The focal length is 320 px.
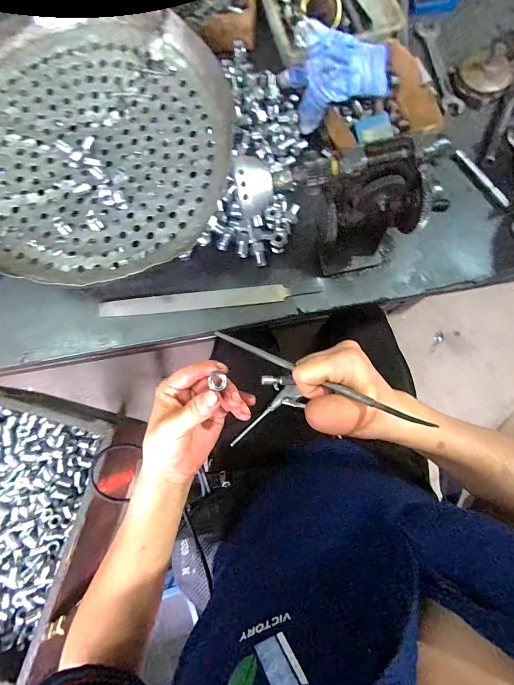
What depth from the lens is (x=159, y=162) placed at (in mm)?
434

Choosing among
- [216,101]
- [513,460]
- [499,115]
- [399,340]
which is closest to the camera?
[513,460]

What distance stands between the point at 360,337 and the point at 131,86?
0.523 metres

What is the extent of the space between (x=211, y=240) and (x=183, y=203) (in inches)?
2.28

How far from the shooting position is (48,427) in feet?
1.648

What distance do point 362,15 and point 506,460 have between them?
66.3 cm

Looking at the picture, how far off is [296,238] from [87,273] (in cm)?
27.6

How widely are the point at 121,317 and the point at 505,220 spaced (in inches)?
22.05

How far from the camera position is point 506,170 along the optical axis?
1.554ft

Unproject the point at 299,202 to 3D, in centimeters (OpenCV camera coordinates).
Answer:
(5.8, -19.3, 44.8)

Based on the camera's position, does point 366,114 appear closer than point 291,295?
No

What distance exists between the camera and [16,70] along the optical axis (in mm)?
443

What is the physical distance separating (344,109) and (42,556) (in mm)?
777

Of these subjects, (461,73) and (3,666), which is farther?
(461,73)

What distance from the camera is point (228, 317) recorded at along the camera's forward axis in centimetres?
46.1

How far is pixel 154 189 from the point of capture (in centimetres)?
42.8

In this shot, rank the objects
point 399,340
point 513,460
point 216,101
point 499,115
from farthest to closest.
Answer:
point 399,340 → point 499,115 → point 216,101 → point 513,460

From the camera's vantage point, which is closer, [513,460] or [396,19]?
[513,460]

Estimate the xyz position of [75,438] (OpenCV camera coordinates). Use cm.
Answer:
(-28.4, 14.9, 50.7)

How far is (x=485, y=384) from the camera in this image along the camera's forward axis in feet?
3.430

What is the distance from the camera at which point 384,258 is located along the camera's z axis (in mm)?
453

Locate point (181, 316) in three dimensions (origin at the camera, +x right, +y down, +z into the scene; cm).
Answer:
(-10.5, -3.7, 45.0)

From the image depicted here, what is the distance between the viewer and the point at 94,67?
0.446 meters
